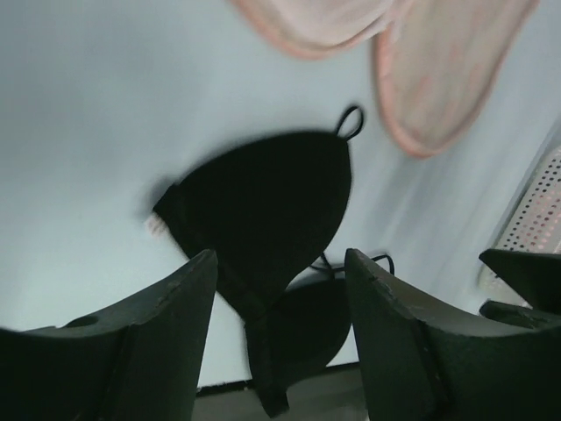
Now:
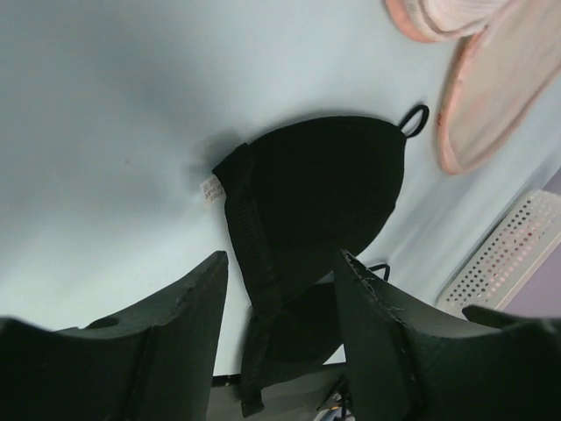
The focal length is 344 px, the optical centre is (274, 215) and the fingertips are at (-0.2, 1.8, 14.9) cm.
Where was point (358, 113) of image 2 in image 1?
[286, 131]
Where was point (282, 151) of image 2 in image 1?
[212, 181]
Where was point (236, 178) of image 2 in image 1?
[172, 213]
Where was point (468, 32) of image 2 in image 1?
[366, 35]
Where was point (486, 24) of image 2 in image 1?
[391, 21]
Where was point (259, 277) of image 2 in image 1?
[230, 289]
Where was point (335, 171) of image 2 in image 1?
[274, 185]
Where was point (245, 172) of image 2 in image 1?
[179, 206]
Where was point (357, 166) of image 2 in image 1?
[296, 176]
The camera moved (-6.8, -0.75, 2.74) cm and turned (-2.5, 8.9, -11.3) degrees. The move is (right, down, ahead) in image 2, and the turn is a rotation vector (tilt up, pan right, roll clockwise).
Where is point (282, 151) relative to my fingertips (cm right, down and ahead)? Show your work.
In image 1: (212, 181)
Lens distortion: small
With the camera's turn undone = (212, 181) rotated by (2.5, -8.9, 11.3) degrees = (164, 147)
Disparity in x = 164 − 282 = -118 px
Pixels from centre = 164 − 274 = -110 px
Depth = (focal length × move right − pixels from centre × move ahead) ÷ disparity = (344 × (-6.8) − (-110) × 2.74) ÷ (-118) = (-2339.2 − (-301.4)) ÷ (-118) = -2037.8 ÷ (-118) = 17.3 cm
Right of the camera = (x − centre x) × depth ÷ focal length = (282 − 274) × 17.3 ÷ 344 = 0.4 cm
Down from the camera = (y − centre y) × depth ÷ focal length = (151 − 215) × 17.3 ÷ 344 = -3.2 cm
From the fingertips = (right, down, depth) − fingertips = (0.4, -3.2, 17.3) − (-0.2, 1.8, 14.9) = (0.6, -5.0, 2.4) cm
If I closed now, would that point be between the fingertips? no
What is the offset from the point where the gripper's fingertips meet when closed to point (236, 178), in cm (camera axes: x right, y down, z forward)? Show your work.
In image 1: (172, 213)
Lens distortion: small
With the camera's turn undone = (172, 213) rotated by (2.5, -8.9, 11.3) degrees = (115, 171)
Disparity in x = 115 − 236 = -121 px
Pixels from centre = 115 − 274 = -159 px
Depth = (focal length × move right − pixels from centre × move ahead) ÷ disparity = (344 × (-6.8) − (-159) × 2.74) ÷ (-121) = (-2339.2 − (-435.66)) ÷ (-121) = -1903.54 ÷ (-121) = 15.7 cm
Right of the camera = (x − centre x) × depth ÷ focal length = (236 − 274) × 15.7 ÷ 344 = -1.7 cm
Down from the camera = (y − centre y) × depth ÷ focal length = (178 − 215) × 15.7 ÷ 344 = -1.7 cm
From the fingertips = (right, down, depth) − fingertips = (-1.7, -1.7, 15.7) − (-0.2, 1.8, 14.9) = (-1.5, -3.5, 0.8) cm
If I closed now, would that point be between the fingertips? no
